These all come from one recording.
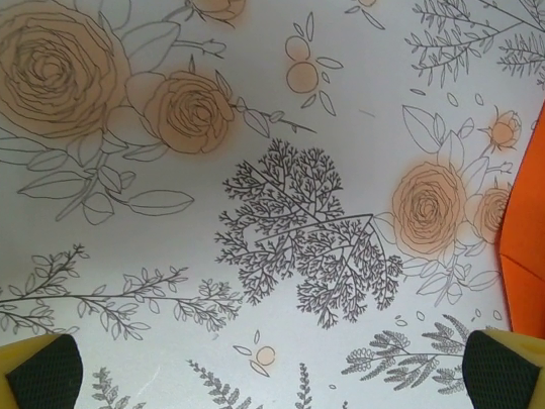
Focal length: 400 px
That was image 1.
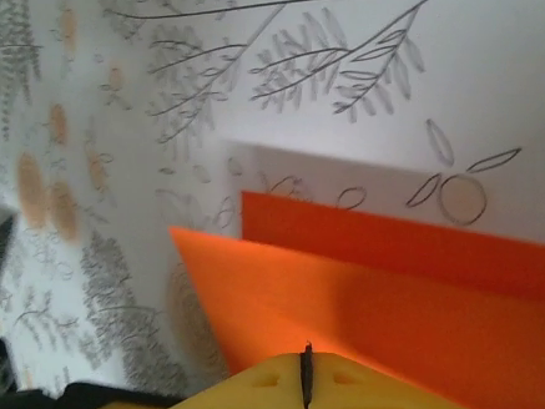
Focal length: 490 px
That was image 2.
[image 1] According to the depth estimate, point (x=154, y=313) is 12.8 centimetres from the camera.
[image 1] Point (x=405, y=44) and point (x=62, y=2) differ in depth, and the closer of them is point (x=62, y=2).
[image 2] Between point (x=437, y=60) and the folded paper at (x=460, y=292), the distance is 4.4 centimetres.
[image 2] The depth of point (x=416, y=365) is 9.9 centimetres.
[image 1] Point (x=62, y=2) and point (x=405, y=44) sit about 12.3 centimetres from each other.
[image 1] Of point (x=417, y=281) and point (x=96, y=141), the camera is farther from point (x=417, y=281).
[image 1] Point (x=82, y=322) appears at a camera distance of 12.0 centimetres.
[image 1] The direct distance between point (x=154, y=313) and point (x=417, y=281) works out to 10.9 centimetres.
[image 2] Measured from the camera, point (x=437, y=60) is 8.7 centimetres away.
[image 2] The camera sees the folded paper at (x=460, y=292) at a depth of 9.0 centimetres.
